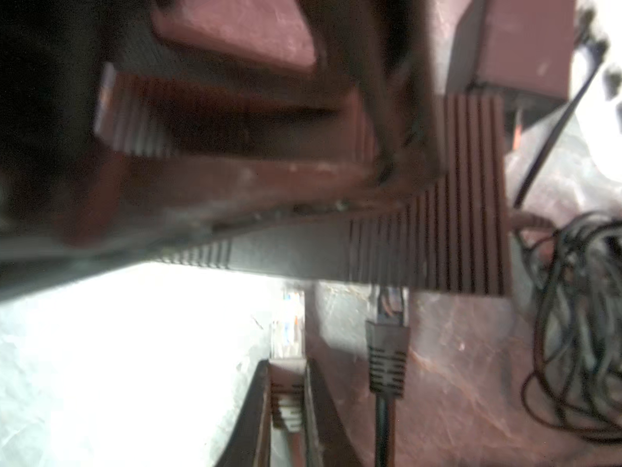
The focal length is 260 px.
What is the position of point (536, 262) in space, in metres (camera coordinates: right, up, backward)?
(0.093, -0.011, -0.121)

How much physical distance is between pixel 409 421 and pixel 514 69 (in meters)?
0.129

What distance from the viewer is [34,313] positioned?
0.100 metres

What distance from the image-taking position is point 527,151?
0.128 meters

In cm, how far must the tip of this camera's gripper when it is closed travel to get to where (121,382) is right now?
6.5

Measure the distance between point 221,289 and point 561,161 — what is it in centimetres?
15.8

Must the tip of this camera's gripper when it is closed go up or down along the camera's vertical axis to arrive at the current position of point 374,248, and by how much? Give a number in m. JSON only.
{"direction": "up", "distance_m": 0.044}

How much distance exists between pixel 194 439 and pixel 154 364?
3.1cm

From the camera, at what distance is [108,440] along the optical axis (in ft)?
0.315

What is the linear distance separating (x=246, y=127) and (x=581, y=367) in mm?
154

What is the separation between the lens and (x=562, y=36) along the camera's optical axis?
10.8cm

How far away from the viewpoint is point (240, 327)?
0.106 metres

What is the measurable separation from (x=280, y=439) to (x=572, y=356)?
117 millimetres

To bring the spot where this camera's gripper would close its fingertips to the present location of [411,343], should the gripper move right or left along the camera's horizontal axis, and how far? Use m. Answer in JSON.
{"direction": "right", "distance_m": 0.051}

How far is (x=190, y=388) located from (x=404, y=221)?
100 millimetres

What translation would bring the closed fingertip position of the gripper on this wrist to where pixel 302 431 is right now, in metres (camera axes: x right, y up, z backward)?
(0.008, -0.020, -0.004)

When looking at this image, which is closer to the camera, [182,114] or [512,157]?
[182,114]

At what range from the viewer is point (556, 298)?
11.9cm

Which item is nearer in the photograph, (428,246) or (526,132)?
(428,246)

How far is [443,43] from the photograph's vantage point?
0.135 meters

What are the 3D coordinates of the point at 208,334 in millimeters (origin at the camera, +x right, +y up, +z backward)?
(-42, -39, -105)

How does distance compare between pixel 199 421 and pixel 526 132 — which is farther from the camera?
pixel 526 132

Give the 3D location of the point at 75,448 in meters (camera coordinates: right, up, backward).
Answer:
(-0.092, -0.078, -0.094)

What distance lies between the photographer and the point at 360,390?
0.351 ft

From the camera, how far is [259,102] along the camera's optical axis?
93 millimetres
